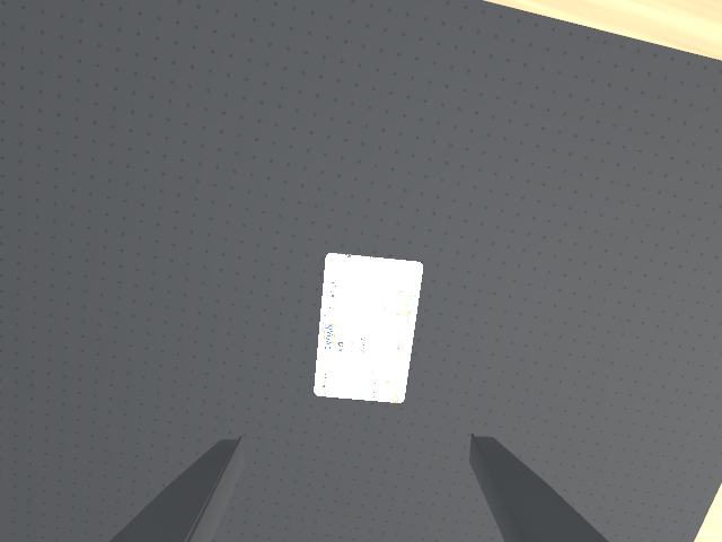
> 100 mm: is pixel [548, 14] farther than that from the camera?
Yes.
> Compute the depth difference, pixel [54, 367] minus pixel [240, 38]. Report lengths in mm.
31
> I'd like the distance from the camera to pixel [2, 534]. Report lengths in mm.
214
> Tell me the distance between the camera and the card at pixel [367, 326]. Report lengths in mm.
191
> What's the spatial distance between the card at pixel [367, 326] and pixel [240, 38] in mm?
160
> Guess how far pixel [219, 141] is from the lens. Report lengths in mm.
172
